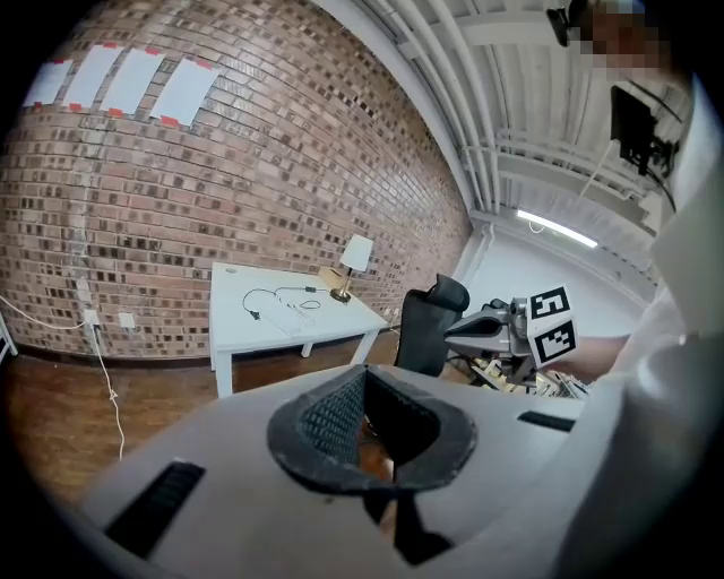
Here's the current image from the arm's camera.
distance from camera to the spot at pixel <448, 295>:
33 inches
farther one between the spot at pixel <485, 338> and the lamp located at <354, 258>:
the lamp located at <354, 258>
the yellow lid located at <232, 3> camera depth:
not found
